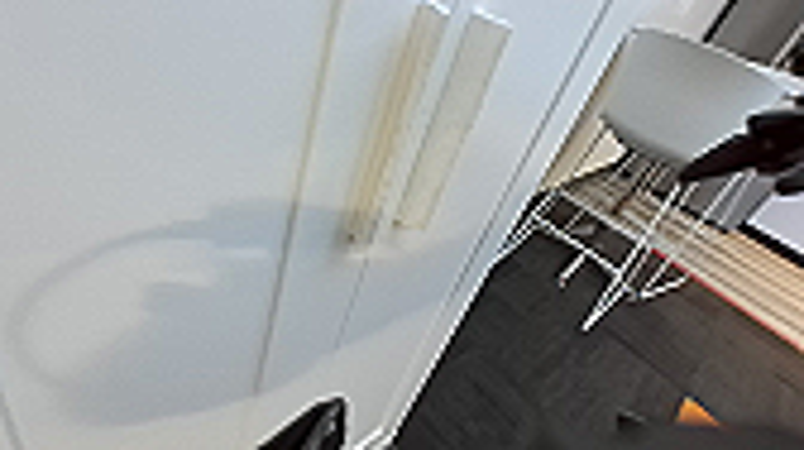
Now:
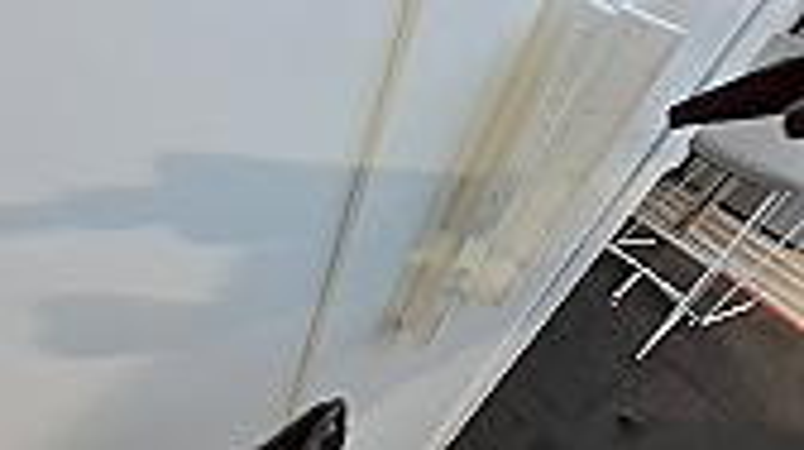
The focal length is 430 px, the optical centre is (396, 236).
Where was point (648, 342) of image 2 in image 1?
[591, 315]
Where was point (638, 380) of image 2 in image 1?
[584, 349]
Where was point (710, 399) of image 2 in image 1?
[647, 362]
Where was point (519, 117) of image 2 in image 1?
[411, 79]
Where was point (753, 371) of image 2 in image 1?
[685, 336]
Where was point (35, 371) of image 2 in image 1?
[120, 225]
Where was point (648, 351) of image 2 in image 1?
[593, 325]
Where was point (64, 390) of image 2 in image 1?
[132, 245]
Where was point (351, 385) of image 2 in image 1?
[316, 301]
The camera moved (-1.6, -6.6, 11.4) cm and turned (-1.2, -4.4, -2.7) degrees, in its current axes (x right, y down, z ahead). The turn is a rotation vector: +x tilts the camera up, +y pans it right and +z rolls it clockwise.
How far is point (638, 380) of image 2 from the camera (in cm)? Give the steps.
Match in image 1: (584, 349)
Lens distortion: small
Corrected for the turn = (584, 349) rotated by (1.2, 4.4, 2.7) degrees = (618, 353)
Parallax in y = 353 - 380 = -27 px
Pixels from centre = 353 - 236 = 117 px
Depth = (focal length * move down - pixels from centre * move ahead) / parallax = (430 * (-6.6) - 117 * 11.4) / (-27) = (-2838 - 1333.8) / (-27) = -4171.8 / (-27) = 154.5 cm
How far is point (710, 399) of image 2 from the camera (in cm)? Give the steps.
Match in image 1: (647, 362)
Lens distortion: small
Corrected for the turn = (647, 362) rotated by (1.2, 4.4, 2.7) degrees = (685, 371)
Parallax in y = 371 - 399 = -28 px
Pixels from centre = 371 - 236 = 135 px
Depth = (focal length * move down - pixels from centre * move ahead) / parallax = (430 * (-6.6) - 135 * 11.4) / (-28) = (-2838 - 1539) / (-28) = -4377 / (-28) = 156.3 cm
